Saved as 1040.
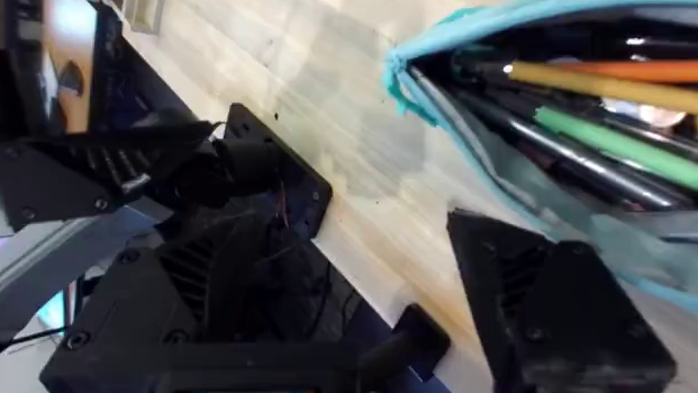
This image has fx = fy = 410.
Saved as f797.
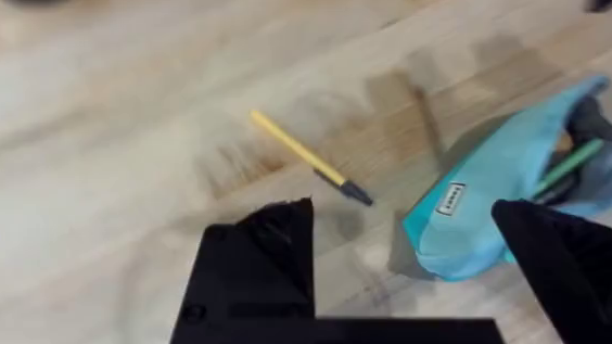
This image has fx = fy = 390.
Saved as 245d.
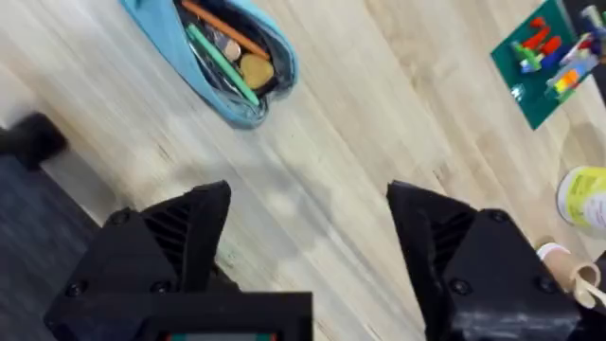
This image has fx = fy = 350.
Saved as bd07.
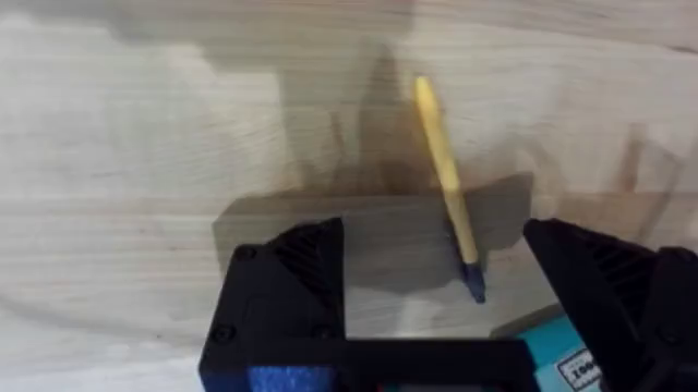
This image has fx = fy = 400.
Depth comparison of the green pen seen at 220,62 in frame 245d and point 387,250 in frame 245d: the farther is point 387,250 in frame 245d.
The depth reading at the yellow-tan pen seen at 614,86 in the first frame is 8.1 in.
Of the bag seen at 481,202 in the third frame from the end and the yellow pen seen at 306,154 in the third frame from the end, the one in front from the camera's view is the bag.
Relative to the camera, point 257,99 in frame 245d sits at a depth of 16.4 in.
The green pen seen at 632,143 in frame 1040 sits 7.6 in from the camera.
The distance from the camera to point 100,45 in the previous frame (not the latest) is 15.7 in.
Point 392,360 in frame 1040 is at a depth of 12.1 in.
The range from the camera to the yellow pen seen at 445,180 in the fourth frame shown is 8.6 in.
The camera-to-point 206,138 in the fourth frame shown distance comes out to 7.3 in.
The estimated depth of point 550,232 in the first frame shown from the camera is 7.7 in.
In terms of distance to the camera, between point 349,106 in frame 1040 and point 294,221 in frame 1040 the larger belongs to point 294,221 in frame 1040.
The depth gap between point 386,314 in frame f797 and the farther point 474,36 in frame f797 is 2.8 in.
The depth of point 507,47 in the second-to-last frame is 22.0 in.
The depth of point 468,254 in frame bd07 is 9.2 in.
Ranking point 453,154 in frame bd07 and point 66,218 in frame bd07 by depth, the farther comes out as point 453,154 in frame bd07.
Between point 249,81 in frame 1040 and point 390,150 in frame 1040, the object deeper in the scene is point 249,81 in frame 1040.
